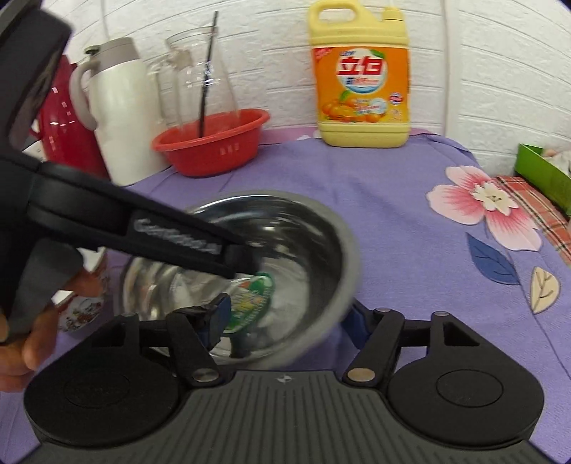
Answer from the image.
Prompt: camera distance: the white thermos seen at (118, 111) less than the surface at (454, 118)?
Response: yep

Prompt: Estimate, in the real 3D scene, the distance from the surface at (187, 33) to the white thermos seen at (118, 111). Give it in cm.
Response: 16

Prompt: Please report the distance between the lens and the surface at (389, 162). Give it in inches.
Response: 13

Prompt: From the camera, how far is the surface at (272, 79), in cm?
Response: 42

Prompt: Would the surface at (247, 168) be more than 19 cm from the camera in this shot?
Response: yep

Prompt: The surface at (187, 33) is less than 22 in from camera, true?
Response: yep

